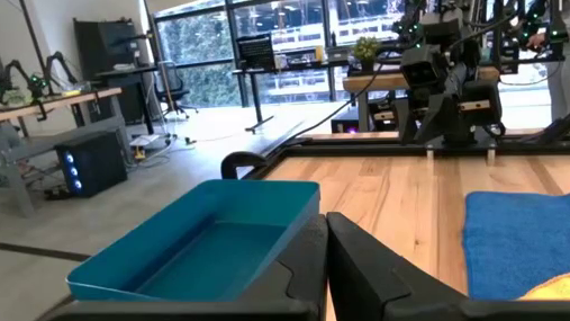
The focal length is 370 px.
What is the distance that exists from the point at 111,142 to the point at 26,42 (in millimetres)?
1492

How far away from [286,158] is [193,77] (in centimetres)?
409.3

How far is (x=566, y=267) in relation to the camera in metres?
0.35

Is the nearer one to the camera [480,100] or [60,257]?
[480,100]

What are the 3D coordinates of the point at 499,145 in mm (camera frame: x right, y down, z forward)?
(394, -27, 659)

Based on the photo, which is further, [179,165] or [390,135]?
[179,165]

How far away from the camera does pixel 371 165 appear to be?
2.308 feet

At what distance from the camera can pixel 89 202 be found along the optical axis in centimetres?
286.7

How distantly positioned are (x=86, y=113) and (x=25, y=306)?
75.25 inches

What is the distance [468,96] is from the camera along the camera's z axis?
1.625ft

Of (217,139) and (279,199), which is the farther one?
(217,139)

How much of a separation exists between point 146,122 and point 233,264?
3900mm

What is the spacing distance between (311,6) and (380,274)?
13.971ft

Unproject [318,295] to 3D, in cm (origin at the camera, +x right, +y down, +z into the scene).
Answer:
(0.6, 2.2, 6.0)

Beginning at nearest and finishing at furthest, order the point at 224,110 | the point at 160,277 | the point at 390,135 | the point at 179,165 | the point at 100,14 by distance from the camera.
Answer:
1. the point at 160,277
2. the point at 390,135
3. the point at 179,165
4. the point at 100,14
5. the point at 224,110

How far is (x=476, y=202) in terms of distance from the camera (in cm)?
50.7

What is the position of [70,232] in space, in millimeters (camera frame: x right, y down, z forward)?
(-1403, 471, 2373)

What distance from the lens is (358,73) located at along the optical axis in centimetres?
202.5

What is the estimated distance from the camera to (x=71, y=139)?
295.4 centimetres

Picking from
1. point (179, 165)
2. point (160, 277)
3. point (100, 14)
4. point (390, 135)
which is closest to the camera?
point (160, 277)

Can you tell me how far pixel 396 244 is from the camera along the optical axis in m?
0.44

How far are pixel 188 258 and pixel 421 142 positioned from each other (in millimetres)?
344

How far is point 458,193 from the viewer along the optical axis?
21.46 inches
